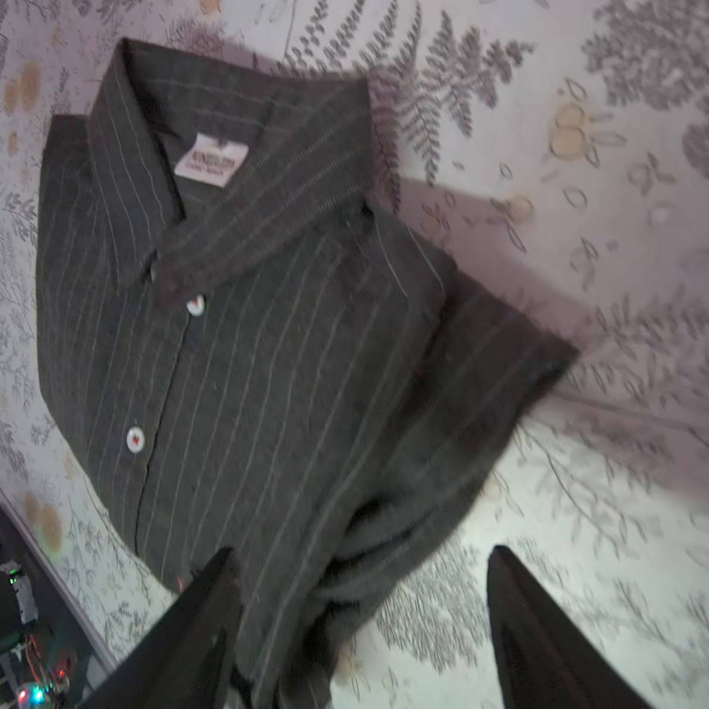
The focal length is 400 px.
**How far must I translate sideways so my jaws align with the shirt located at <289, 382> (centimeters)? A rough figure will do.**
3 centimeters left

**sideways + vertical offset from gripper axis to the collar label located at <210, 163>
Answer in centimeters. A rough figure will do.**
7 centimeters left, then 7 centimeters up

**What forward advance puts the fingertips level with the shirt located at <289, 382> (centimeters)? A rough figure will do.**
7 centimeters

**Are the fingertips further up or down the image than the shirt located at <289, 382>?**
down

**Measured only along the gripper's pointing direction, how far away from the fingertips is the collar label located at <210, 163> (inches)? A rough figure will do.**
6 inches

